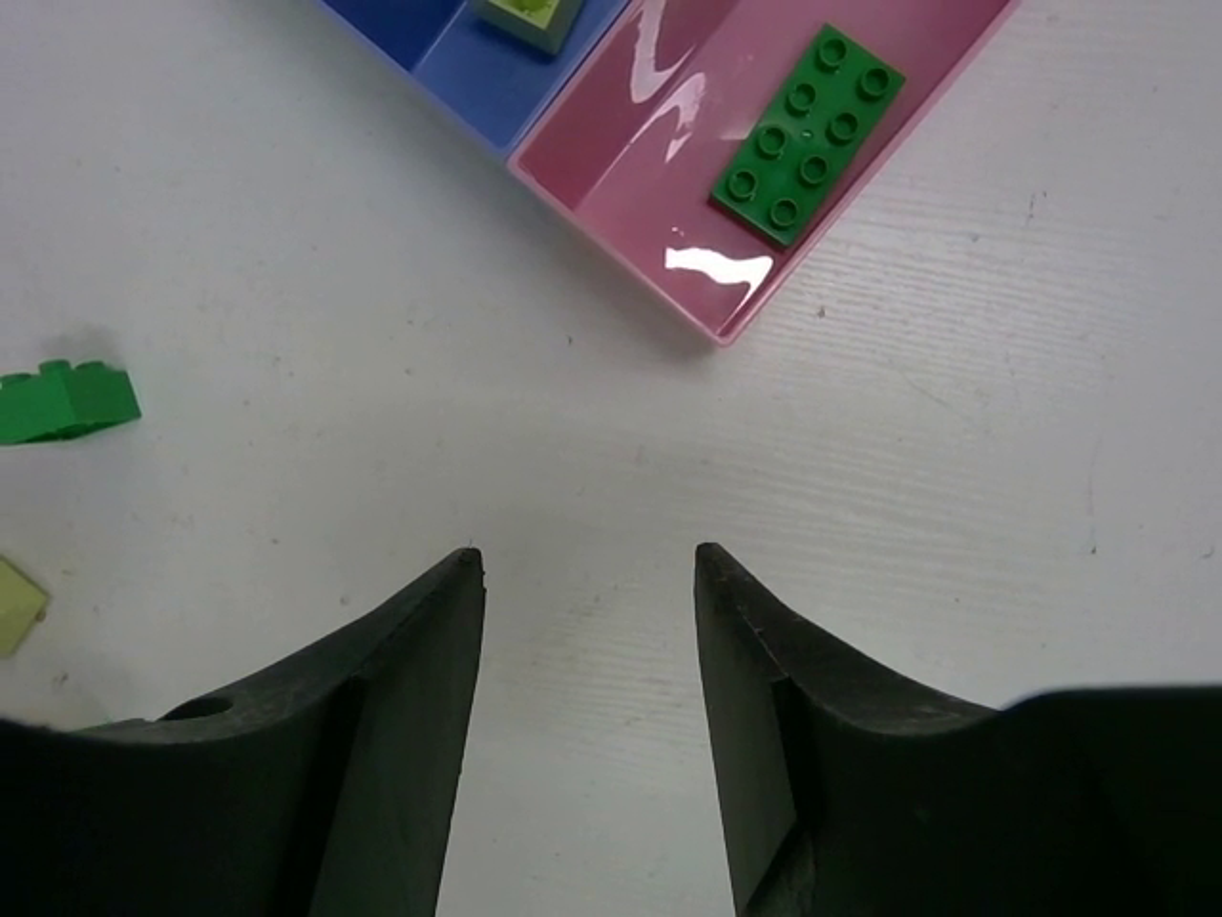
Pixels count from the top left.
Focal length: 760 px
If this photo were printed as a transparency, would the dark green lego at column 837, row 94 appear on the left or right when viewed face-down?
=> Left.
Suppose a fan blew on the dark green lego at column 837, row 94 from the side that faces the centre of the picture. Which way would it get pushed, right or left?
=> Right.
